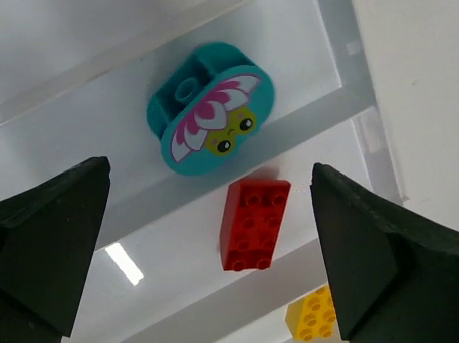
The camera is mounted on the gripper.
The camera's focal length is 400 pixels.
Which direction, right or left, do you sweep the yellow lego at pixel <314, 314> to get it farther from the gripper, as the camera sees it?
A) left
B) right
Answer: B)
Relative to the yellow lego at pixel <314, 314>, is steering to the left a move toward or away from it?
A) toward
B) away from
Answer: B)
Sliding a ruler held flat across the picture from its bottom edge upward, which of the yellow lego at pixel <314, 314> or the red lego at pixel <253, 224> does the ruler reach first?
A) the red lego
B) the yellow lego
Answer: B)
